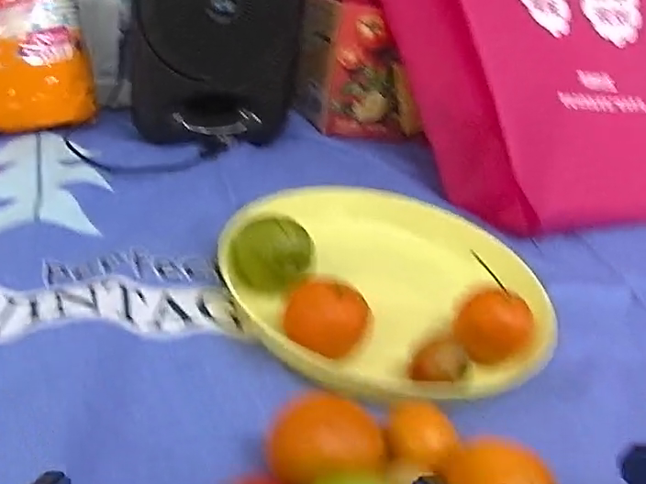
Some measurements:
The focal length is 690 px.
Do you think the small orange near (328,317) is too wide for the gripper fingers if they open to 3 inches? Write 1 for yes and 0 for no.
0
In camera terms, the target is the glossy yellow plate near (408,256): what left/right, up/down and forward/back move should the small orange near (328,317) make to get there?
Right by 2.5 inches, up by 1.5 inches, forward by 4.0 inches
